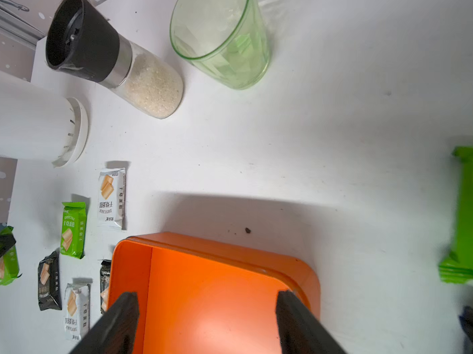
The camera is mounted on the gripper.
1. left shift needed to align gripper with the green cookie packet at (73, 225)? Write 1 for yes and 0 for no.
1
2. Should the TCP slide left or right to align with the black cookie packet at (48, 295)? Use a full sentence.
To line up with the black cookie packet at (48, 295), the gripper must shift left.
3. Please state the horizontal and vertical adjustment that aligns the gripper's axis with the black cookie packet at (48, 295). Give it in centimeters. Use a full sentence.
The sideways and vertical offset from the gripper's axis to the black cookie packet at (48, 295) is 25.2 centimeters to the left and 23.8 centimeters down.
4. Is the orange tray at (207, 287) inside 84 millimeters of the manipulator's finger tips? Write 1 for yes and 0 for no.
0
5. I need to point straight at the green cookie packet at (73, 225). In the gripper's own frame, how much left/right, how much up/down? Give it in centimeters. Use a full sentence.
To line the gripper up with the green cookie packet at (73, 225) in its own frame, it should move 20.3 centimeters to the left and 13.3 centimeters down.
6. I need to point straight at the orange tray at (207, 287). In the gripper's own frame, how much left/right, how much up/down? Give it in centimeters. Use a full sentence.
The sideways and vertical offset from the gripper's axis to the orange tray at (207, 287) is 0.3 centimeters to the right and 11.0 centimeters down.
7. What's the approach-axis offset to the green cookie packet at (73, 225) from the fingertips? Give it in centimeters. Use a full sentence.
The green cookie packet at (73, 225) lies ahead of the gripper tips, along the gripper axis, by 21.3 centimeters.
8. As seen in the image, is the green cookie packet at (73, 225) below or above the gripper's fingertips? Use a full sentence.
The green cookie packet at (73, 225) appears above the gripper's fingertips in the image.
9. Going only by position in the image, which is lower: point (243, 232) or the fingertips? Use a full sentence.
In the image, the fingertips appear lower than point (243, 232).
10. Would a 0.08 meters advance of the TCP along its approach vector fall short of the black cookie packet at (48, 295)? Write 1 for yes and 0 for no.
1
